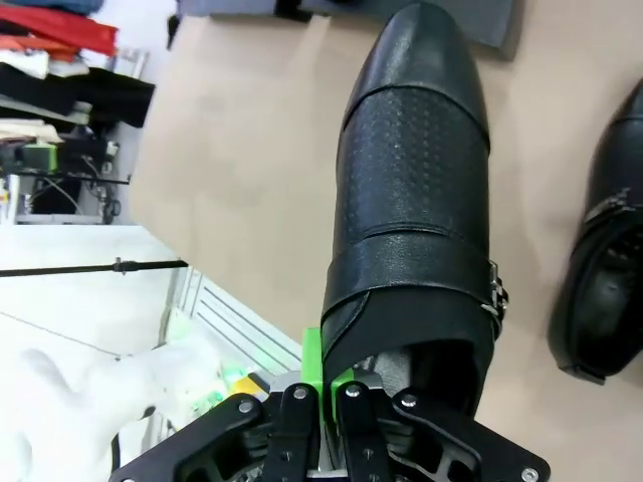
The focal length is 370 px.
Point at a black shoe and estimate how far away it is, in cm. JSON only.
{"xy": [414, 291], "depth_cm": 11.4}
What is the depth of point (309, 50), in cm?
39.1
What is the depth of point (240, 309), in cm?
65.1
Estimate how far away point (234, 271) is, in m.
0.461
